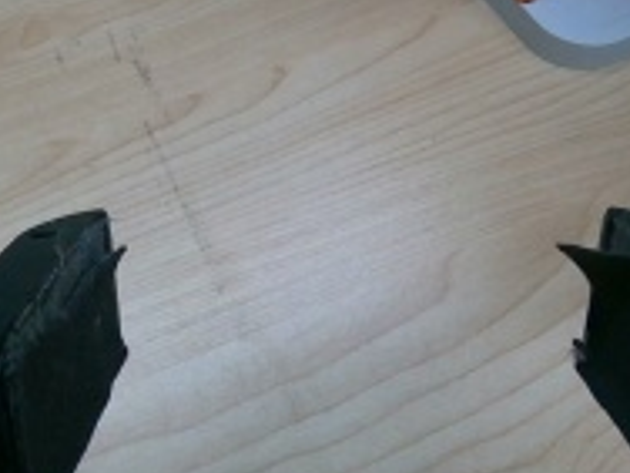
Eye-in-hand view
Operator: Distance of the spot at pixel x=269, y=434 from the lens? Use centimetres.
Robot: 19.9 centimetres.
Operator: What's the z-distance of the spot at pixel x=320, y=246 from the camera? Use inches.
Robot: 9.1 inches.
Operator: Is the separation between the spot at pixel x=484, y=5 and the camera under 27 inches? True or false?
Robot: True.
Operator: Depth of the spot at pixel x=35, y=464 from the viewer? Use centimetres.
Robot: 7.7 centimetres.
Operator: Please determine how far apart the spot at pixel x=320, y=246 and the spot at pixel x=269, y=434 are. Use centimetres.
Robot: 6.3 centimetres.
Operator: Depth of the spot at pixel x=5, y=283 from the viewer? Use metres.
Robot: 0.085 metres.
